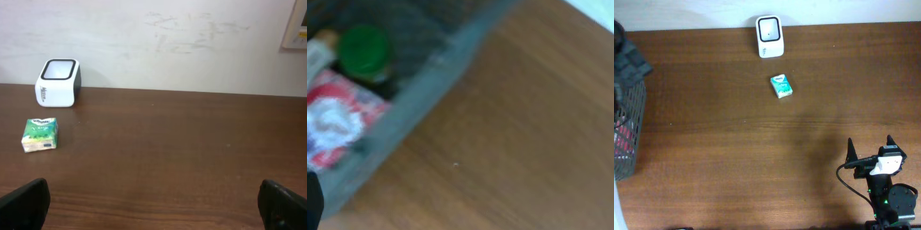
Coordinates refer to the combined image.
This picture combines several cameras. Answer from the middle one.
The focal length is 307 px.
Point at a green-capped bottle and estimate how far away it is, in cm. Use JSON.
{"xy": [363, 50], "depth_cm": 42.2}
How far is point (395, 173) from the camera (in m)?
0.475
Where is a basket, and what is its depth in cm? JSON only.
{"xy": [457, 50], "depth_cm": 24.9}
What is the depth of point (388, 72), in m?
0.476
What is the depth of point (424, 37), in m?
0.530
